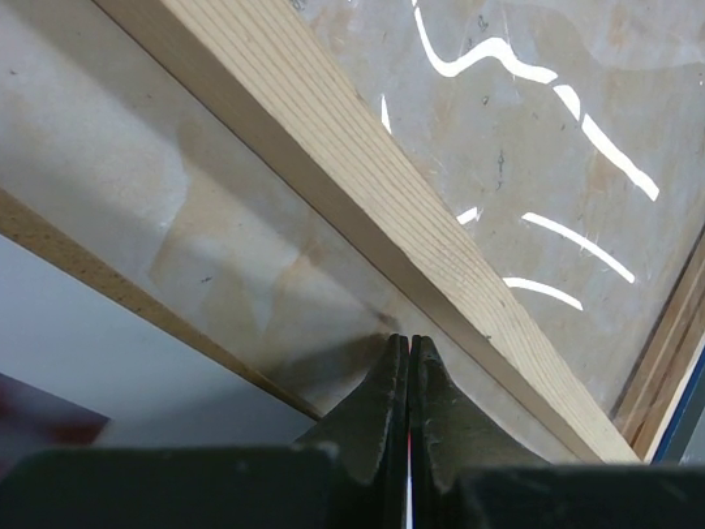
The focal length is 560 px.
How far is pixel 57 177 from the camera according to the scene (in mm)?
90

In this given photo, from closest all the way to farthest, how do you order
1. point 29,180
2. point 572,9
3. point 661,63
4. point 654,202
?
point 29,180, point 572,9, point 661,63, point 654,202

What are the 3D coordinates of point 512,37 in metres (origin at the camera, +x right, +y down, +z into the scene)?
(0.044, -0.062, 0.150)

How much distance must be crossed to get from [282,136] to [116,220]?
0.03 m

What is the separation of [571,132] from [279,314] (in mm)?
120

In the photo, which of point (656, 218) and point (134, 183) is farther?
point (656, 218)

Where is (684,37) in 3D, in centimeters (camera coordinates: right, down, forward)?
(13.8, -9.5, 22.1)

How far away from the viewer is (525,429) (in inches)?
8.44

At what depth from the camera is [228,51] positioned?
78mm

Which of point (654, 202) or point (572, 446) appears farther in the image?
point (654, 202)

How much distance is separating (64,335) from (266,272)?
0.128 feet

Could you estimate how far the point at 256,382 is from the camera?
0.410ft

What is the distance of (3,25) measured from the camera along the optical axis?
8.1cm

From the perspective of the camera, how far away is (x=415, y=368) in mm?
121

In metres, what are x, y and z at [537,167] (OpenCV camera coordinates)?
(0.059, -0.031, 0.175)

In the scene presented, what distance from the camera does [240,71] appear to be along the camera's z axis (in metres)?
0.08

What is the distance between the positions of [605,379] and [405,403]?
0.20 meters

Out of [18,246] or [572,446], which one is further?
[572,446]

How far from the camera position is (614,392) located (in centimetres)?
27.7

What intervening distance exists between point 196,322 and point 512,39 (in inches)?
4.34

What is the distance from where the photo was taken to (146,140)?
97 millimetres

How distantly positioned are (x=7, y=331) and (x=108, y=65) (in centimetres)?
4.3

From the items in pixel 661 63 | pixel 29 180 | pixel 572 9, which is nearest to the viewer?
pixel 29 180
